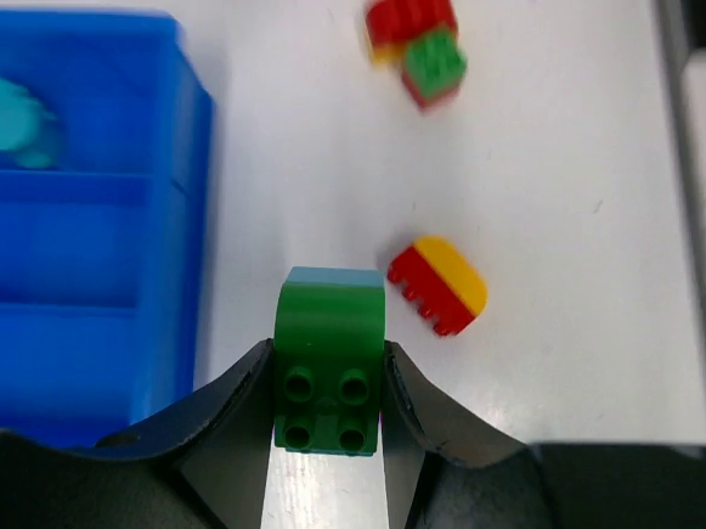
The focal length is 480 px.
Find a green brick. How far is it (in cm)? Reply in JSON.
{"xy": [434, 61], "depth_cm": 31.6}
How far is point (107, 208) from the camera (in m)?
0.34
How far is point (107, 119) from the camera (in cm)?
34.9
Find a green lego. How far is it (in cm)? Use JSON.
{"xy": [328, 337], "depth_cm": 13.4}
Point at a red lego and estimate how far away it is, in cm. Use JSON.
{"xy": [425, 288], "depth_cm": 30.7}
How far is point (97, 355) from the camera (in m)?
0.33
